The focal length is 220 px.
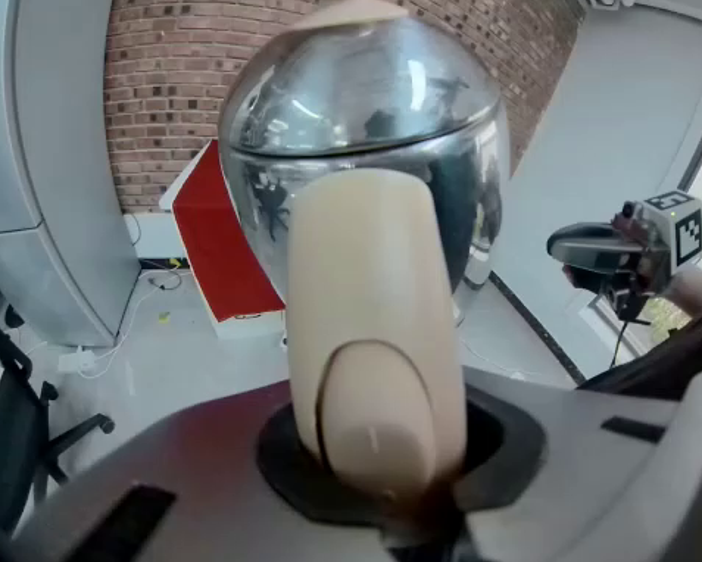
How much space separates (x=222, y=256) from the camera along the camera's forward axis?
2.096 ft

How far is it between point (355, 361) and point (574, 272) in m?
0.31

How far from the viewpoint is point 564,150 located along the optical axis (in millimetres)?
988

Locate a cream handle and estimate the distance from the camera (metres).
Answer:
(368,311), 0.069 metres

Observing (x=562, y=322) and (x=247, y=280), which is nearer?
(x=247, y=280)

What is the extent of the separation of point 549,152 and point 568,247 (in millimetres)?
1833

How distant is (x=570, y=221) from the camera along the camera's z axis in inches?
42.42

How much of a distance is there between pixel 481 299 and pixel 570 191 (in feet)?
3.56

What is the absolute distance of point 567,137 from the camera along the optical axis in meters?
0.93

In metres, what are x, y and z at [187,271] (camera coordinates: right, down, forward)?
(-0.959, -0.030, 1.196)

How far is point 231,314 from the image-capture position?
2.709ft

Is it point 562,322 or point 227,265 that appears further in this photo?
point 562,322

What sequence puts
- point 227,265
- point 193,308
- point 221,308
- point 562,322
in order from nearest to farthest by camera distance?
point 227,265
point 221,308
point 193,308
point 562,322

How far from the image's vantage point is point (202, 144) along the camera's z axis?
859 millimetres

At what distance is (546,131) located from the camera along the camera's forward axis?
3.508 feet

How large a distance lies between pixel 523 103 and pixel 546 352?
74.65 inches

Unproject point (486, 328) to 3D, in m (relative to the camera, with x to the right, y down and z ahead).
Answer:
(0.942, 0.368, 1.395)

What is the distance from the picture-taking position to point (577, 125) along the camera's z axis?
83.1 cm

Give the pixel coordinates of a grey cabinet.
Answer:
(36, 136)
